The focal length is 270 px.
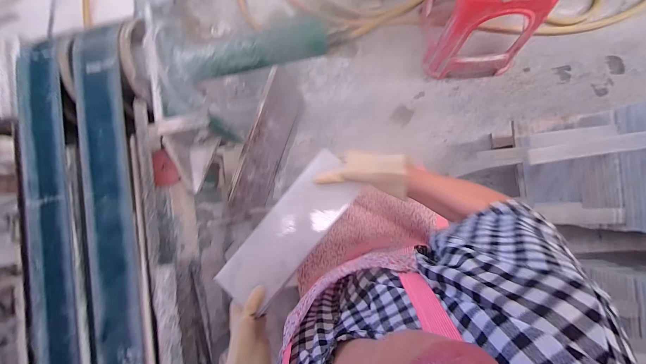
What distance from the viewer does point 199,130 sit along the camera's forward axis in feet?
2.204

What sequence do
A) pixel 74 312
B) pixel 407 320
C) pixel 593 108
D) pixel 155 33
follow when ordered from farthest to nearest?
1. pixel 593 108
2. pixel 155 33
3. pixel 74 312
4. pixel 407 320

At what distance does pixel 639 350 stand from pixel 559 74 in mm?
1129

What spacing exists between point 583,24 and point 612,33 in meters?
0.133

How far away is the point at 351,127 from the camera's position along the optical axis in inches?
54.25

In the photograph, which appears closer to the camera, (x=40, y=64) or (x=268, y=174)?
(x=40, y=64)

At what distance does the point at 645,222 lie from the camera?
25.43 inches

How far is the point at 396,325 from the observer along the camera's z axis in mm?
227

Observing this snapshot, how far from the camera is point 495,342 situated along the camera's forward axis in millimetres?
169

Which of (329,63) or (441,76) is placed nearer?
(441,76)

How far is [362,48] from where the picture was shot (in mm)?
1358

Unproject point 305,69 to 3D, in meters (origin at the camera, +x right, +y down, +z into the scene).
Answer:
(-0.091, -0.572, 1.401)

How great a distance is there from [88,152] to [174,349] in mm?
487

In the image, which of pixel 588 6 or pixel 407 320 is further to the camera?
pixel 588 6

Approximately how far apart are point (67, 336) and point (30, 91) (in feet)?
1.973

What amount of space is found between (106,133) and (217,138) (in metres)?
0.247

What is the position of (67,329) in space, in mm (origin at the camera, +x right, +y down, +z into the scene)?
(-582, 337, 626)

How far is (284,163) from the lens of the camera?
1390mm

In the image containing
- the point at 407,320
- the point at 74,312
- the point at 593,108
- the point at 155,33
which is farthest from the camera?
the point at 593,108

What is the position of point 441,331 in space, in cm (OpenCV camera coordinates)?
(8.5, 10.8, 19.8)

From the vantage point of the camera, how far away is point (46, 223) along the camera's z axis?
2.118ft

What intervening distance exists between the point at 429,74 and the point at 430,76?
0.038 feet

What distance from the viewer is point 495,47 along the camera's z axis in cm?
125.6
